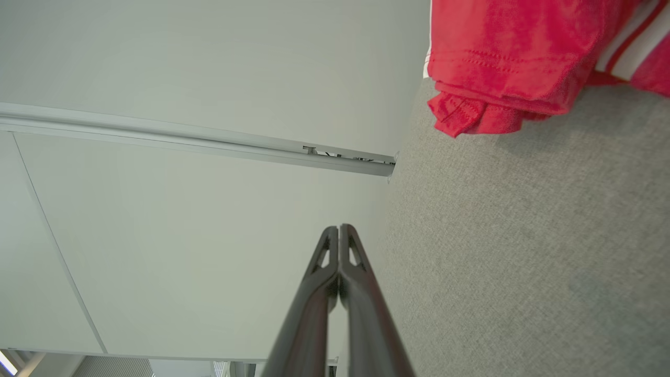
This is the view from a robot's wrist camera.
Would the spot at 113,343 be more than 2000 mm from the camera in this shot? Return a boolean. False
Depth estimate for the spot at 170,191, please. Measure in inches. I'd say 26.6 in.
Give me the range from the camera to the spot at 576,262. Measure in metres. Its depth is about 0.126 m.
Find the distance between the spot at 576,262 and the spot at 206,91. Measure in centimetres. They're about 73.4 cm apart.
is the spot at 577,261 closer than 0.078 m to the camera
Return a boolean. False
